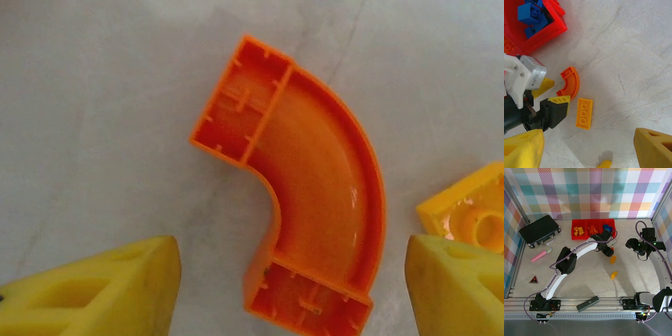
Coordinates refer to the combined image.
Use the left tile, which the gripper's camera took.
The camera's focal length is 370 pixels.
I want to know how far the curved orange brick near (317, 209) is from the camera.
About 10.4 cm.
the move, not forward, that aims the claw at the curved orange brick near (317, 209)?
Right: 0.7 cm, up: 0.3 cm.
